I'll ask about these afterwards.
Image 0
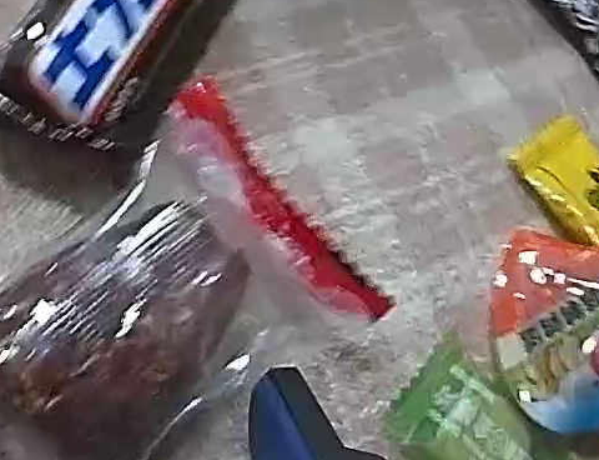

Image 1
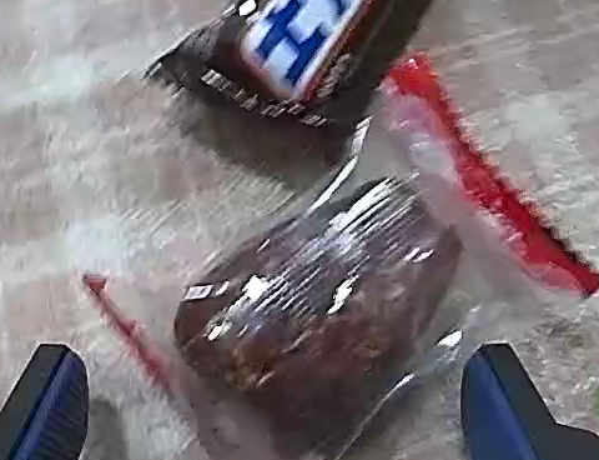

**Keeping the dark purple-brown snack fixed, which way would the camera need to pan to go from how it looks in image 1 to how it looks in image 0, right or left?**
right

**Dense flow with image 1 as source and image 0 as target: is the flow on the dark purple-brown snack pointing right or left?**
left

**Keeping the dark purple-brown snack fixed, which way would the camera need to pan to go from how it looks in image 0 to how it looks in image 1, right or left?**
left

